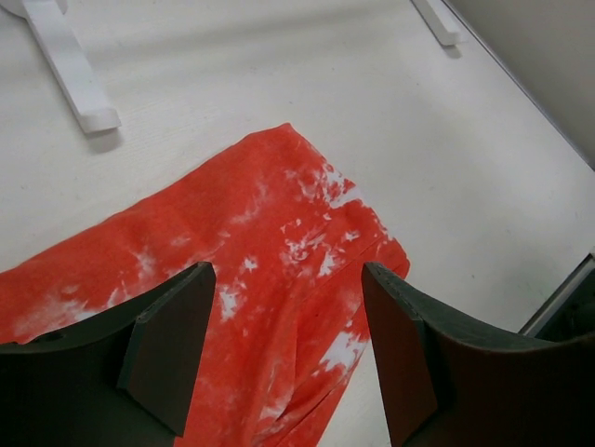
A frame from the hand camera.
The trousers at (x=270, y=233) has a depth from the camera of 31.0 centimetres.
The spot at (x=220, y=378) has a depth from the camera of 25.3 centimetres.
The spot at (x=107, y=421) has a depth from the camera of 7.1 centimetres.
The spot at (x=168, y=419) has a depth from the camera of 10.1 centimetres.
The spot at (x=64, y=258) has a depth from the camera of 26.7 centimetres.
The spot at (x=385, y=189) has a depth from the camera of 40.7 centimetres.
